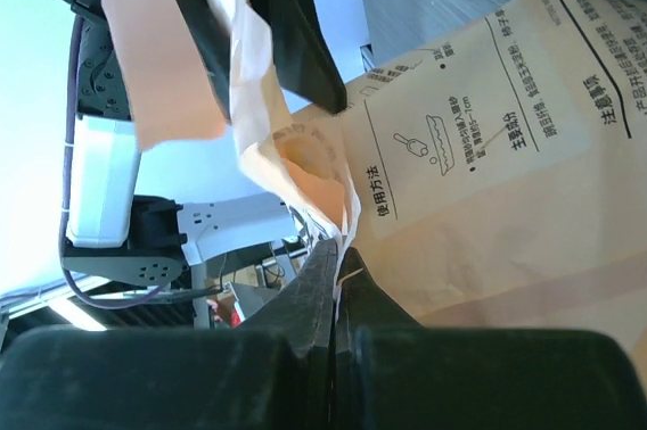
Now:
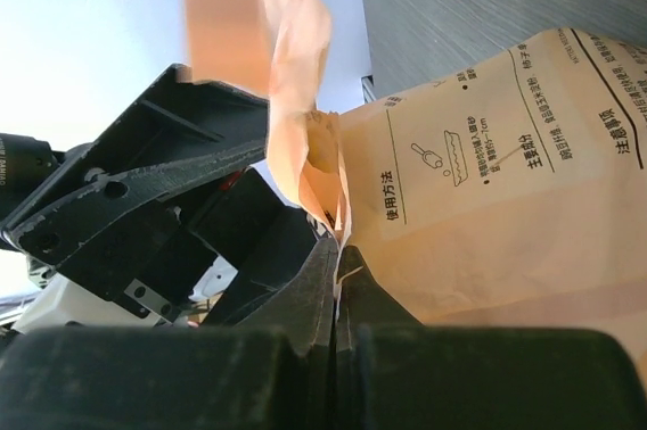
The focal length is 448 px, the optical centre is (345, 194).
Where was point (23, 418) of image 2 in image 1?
on the gripper
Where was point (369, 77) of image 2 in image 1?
[368, 46]
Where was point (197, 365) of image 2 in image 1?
on the gripper
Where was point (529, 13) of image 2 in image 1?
out of view
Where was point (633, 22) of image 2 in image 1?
out of view
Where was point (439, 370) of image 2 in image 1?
on the gripper
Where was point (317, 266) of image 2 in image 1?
on the gripper
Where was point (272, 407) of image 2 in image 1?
on the gripper
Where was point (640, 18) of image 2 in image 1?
out of view
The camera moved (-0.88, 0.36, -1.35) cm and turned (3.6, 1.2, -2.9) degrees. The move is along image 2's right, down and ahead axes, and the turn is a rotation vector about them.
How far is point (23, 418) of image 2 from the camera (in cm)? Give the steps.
Match in image 1: it moves with the camera, so can't triangulate
Depth: about 3.0 cm
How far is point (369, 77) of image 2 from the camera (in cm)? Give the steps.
Match in image 1: (368, 46)
Lens distortion: small
With the camera's turn undone = (368, 46) rotated by (-3.6, -1.2, 2.9) degrees = (365, 78)
Disparity in x = 365 - 369 = -4 px, too small to triangulate
Depth: about 83.0 cm
